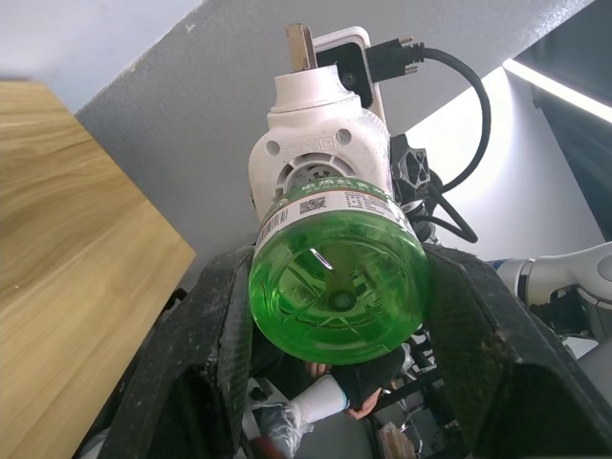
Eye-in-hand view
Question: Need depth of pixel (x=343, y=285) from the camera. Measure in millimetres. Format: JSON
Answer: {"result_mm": 91}

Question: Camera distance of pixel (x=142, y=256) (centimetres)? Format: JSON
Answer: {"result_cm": 43.6}

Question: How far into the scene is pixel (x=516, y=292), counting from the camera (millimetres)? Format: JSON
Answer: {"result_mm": 322}

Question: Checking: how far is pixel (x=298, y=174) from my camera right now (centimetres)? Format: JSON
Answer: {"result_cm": 13.7}

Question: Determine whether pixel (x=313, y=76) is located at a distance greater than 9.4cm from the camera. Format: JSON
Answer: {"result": true}

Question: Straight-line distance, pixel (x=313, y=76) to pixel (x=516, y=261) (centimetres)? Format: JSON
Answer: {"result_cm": 28.6}

